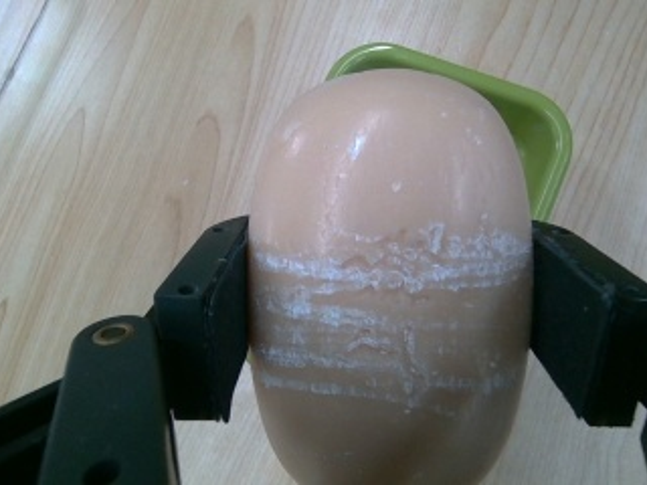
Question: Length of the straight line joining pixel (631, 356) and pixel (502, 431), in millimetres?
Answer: 26 millimetres

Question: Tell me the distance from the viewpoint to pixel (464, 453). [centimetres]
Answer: 7.5 centimetres

